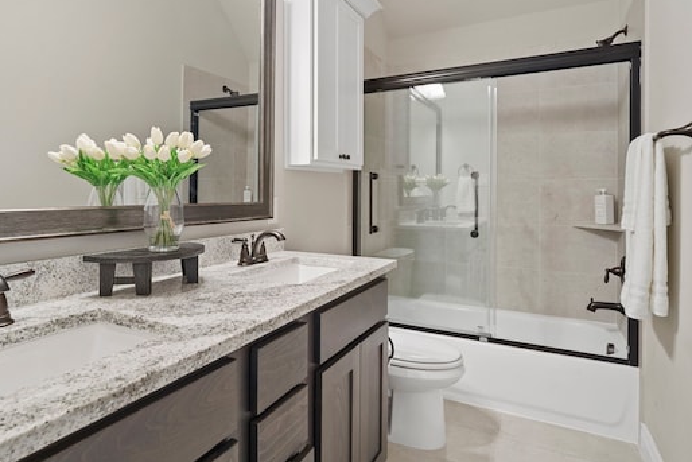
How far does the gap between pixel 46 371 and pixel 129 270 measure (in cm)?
42

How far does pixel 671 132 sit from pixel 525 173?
1622 mm

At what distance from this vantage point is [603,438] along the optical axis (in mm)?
2224

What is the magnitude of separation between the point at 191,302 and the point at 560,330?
2.84 m

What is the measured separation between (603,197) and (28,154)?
3.08 meters

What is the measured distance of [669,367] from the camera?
1.77 metres

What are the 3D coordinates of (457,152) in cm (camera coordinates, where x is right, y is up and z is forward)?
(75, 53, 296)

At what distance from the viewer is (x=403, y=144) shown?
3070mm

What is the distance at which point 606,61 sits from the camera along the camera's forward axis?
90.6 inches

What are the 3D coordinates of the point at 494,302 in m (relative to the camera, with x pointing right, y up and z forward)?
(0.96, -0.46, 2.90)

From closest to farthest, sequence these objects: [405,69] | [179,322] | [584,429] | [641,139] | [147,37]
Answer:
[179,322] < [147,37] < [641,139] < [584,429] < [405,69]

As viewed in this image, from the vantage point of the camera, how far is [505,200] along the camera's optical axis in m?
3.26

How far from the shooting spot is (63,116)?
3.51ft

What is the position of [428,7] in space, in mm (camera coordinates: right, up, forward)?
(615, 1680, 3220)

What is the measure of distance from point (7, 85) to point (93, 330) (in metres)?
0.61

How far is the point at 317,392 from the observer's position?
46.9 inches

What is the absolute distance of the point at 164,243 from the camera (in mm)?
1223

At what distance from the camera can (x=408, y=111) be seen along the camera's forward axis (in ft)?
9.84

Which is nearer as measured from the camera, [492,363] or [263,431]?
[263,431]

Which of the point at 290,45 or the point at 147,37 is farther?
the point at 290,45

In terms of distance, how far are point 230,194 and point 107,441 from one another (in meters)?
1.23

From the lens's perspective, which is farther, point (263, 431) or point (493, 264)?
point (493, 264)

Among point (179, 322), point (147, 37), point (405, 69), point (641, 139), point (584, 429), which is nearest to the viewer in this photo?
point (179, 322)
